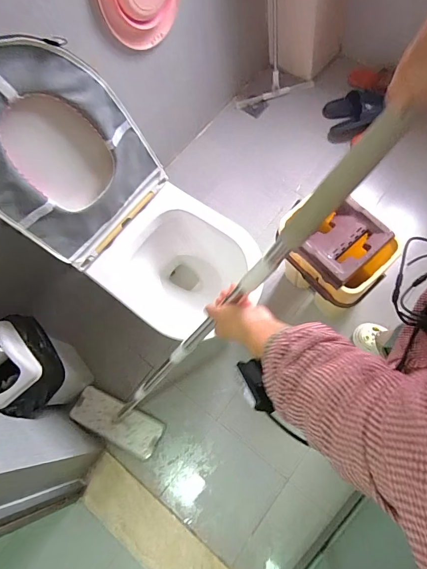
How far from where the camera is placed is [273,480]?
112.1 centimetres

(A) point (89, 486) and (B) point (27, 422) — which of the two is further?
(A) point (89, 486)

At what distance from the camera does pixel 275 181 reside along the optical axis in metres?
1.492

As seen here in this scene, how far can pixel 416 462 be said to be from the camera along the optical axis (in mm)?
189

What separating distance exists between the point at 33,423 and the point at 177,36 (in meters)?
1.471

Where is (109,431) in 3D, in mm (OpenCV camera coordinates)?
(-333, 496, 1227)

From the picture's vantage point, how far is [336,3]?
1.402 m

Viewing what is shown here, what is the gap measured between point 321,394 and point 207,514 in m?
1.035

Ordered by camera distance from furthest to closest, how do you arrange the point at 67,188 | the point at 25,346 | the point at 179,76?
the point at 179,76 → the point at 25,346 → the point at 67,188

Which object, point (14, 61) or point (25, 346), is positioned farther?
point (25, 346)

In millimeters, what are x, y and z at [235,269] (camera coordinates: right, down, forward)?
(84, -48, 1194)

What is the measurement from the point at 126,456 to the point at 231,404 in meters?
0.377

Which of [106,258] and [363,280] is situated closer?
[363,280]

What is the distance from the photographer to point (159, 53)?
1463 millimetres

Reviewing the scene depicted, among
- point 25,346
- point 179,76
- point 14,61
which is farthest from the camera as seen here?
point 179,76

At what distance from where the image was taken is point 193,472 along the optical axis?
1155mm

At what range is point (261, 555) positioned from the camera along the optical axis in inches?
41.80

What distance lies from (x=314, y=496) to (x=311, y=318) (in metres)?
0.606

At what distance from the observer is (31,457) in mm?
924

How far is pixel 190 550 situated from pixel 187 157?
57.71 inches

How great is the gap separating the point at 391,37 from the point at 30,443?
2.040 metres

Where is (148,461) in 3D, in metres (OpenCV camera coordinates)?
(-0.204, 0.589, 1.195)

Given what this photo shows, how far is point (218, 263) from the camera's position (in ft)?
3.891
